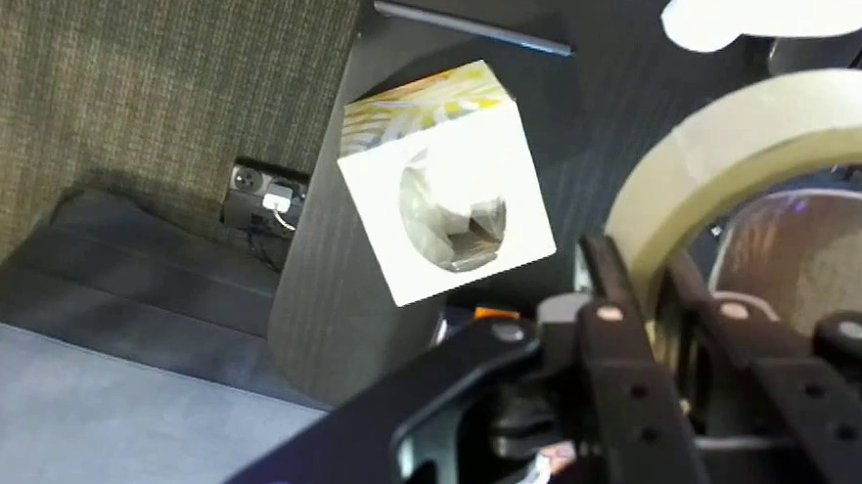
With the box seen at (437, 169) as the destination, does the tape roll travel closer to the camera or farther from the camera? farther
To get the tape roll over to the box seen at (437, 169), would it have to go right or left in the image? left
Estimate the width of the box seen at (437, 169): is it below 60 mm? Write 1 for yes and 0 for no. 0
